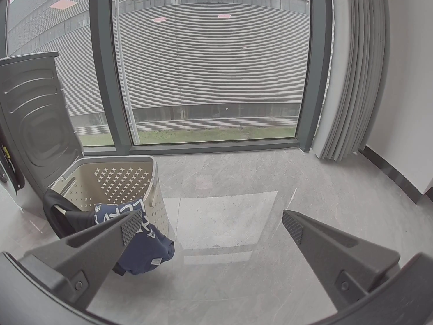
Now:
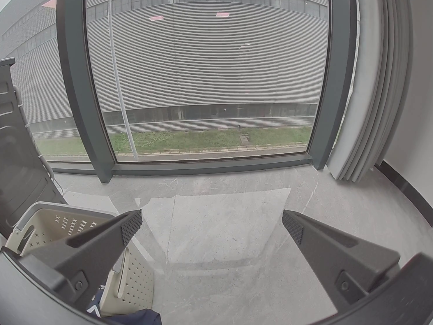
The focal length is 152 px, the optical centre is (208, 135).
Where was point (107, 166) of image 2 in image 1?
[126, 148]
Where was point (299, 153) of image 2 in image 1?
[288, 138]
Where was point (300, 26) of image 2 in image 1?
[285, 31]
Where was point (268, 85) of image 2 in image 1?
[258, 79]
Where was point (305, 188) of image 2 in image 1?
[291, 164]
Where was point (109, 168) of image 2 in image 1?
[128, 149]
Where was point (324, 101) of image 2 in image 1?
[307, 93]
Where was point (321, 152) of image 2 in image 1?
[306, 136]
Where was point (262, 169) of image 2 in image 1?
[255, 150]
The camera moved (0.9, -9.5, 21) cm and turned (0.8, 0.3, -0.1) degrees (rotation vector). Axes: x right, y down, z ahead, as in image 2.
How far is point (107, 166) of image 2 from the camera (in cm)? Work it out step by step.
Same point in image 1: (126, 148)
Lens distortion: too large to triangulate
Depth ≈ 87.6 cm
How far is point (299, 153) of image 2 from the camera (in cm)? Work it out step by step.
Same point in image 1: (288, 138)
Lens distortion: too large to triangulate
Depth ≈ 105.5 cm
